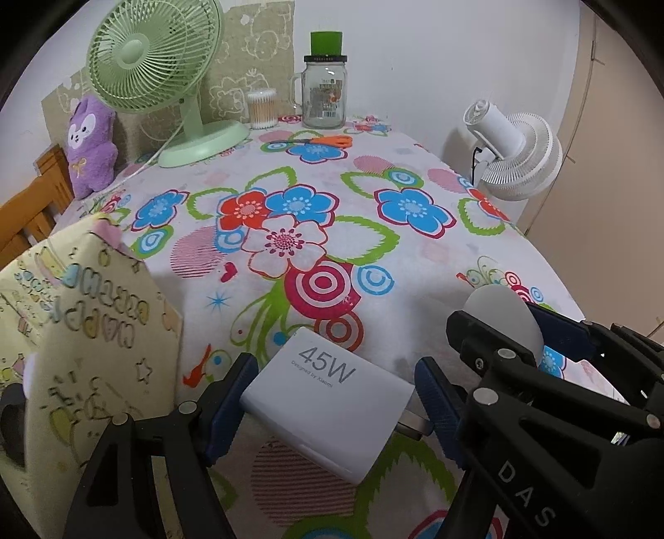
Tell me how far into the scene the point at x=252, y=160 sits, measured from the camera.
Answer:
29.9 centimeters
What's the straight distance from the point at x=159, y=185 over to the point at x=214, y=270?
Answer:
22.2 centimeters
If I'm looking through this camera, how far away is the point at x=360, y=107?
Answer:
48.0 centimeters
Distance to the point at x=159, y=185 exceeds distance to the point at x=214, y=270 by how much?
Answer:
9.3 centimeters
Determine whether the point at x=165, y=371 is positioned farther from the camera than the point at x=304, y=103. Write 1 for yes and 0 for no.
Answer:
0
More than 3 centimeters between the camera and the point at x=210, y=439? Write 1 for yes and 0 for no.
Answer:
1
